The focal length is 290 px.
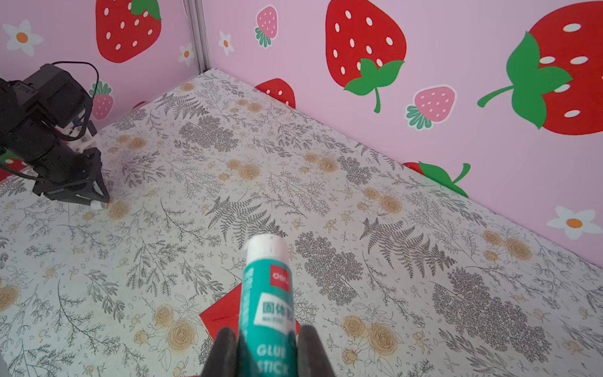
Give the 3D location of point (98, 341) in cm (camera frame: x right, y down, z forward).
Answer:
(-28.2, 19.8, 37.2)

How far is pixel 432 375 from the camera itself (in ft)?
1.334

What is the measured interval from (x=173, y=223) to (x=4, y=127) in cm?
26.6

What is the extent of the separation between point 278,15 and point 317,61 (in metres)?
0.128

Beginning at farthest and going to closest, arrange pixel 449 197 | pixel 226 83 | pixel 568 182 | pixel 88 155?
pixel 226 83 > pixel 449 197 > pixel 568 182 > pixel 88 155

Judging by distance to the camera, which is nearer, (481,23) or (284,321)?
(284,321)

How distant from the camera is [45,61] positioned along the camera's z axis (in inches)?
20.94

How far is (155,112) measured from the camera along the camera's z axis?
69.7cm

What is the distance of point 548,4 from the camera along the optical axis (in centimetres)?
39.9

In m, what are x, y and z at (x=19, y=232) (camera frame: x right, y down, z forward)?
(-0.499, 0.074, 0.452)

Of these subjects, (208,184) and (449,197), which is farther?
(449,197)

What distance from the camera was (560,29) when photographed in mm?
407

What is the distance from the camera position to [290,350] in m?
0.081

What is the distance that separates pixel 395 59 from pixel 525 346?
0.450 metres

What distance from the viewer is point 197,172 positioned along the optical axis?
1.911 ft

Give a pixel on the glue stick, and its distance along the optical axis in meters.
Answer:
(266, 285), 0.095 meters

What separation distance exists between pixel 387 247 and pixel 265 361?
47.2 cm

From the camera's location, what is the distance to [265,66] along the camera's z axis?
73.6 cm
